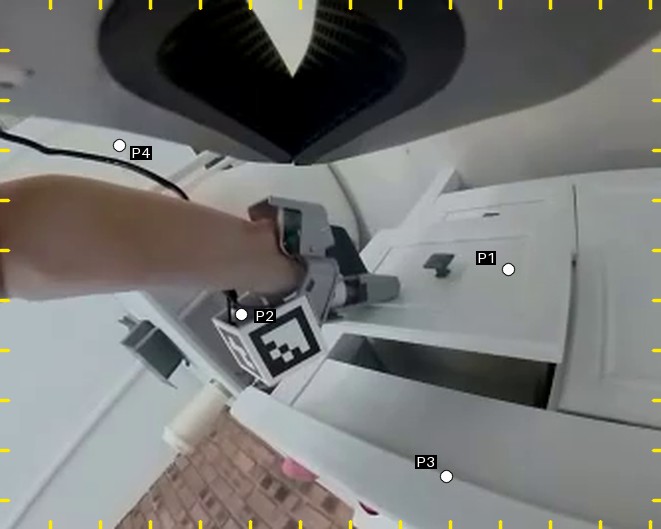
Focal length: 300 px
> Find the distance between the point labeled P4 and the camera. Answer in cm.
103 cm
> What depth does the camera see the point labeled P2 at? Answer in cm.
26 cm
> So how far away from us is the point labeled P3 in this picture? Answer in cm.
19 cm
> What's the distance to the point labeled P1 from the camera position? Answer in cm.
37 cm
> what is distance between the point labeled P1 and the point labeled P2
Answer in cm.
34 cm
